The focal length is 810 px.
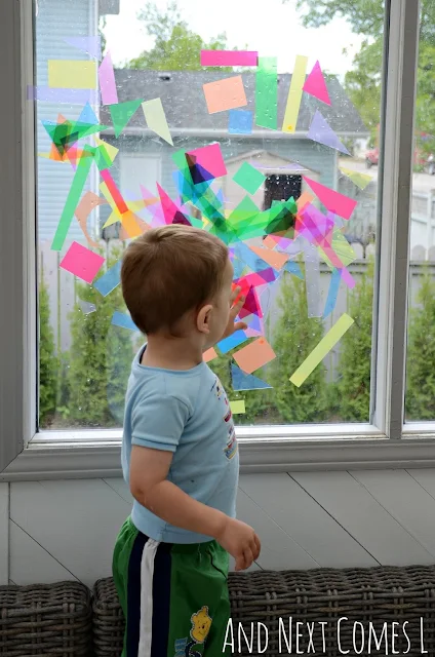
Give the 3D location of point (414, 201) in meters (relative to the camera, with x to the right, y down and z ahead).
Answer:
(0.50, -0.32, 2.04)

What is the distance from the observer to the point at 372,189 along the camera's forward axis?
203 cm

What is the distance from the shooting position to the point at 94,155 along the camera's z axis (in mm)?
1923

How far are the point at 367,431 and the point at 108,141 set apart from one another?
0.96m

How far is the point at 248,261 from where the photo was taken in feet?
6.54

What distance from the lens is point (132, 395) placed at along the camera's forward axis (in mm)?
1517

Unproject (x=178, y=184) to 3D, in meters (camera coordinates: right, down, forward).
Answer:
(-0.10, -0.35, 1.96)

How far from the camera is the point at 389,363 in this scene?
2020 mm

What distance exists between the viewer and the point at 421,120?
2025mm

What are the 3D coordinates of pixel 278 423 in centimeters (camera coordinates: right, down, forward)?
(16, 24, 206)

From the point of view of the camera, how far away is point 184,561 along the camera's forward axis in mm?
1536

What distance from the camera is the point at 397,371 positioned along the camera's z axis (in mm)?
2021

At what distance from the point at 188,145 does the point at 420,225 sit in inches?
24.7

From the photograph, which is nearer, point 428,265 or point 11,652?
point 11,652

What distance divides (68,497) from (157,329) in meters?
0.64

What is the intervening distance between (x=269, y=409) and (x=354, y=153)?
68cm

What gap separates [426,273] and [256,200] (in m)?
0.49

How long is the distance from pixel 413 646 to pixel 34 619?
2.87 ft

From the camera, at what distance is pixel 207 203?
197 centimetres
